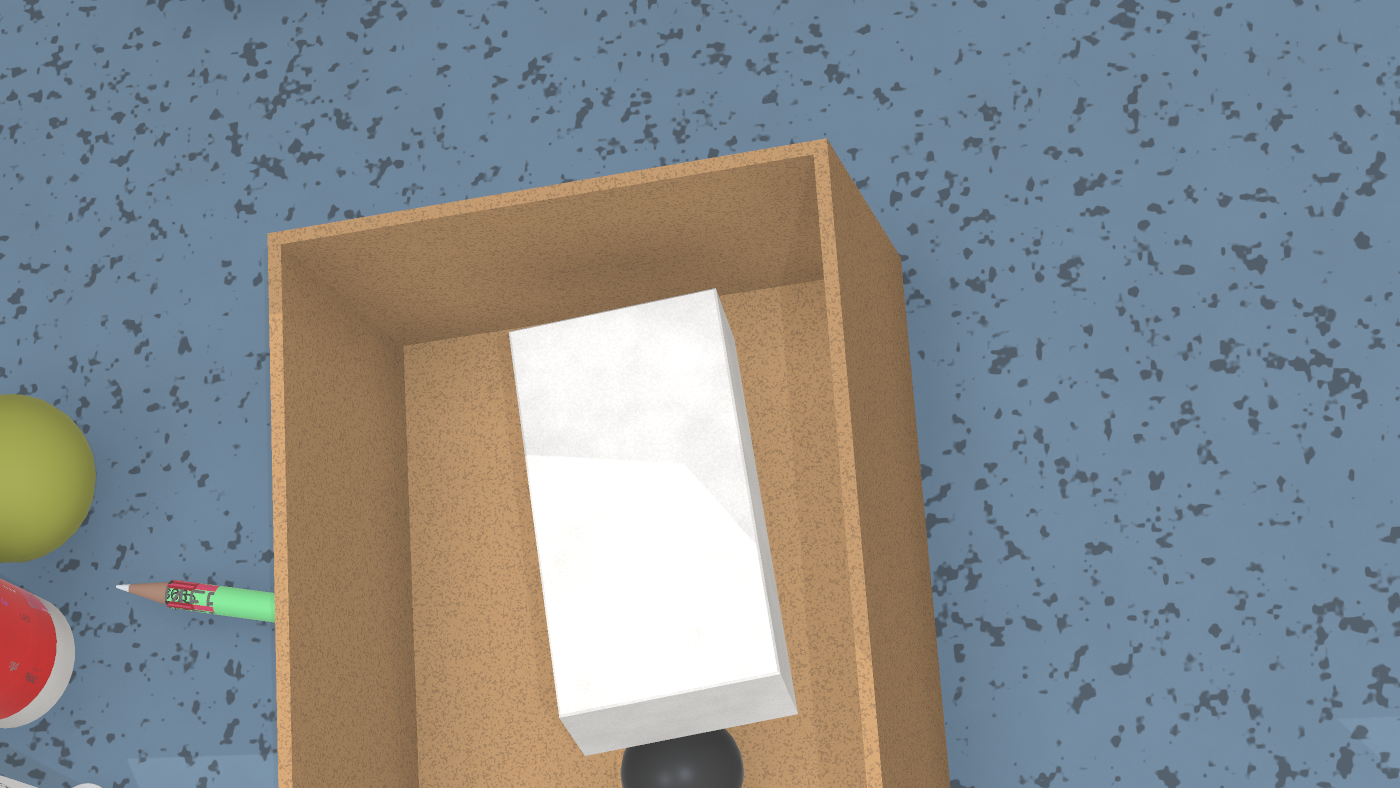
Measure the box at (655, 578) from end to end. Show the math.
Real span ≈ 15.1 cm
Opposite edges: (609, 310), (682, 736)
Apparent span = √((682 − 609)² + (736 − 310)²) = 432 px
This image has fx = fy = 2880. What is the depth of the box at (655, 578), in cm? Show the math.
Depth = focal length × real span ÷ apparent span = 2880 × 15.1 ÷ 432 = 100.7 cm
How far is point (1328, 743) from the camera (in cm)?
97.1
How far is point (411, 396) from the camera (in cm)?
109.8
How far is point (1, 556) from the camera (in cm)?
109.0
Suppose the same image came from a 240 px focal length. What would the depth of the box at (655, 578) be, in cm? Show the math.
Depth = focal length × real span ÷ apparent span = 240 × 15.1 ÷ 432 = 8.4 cm
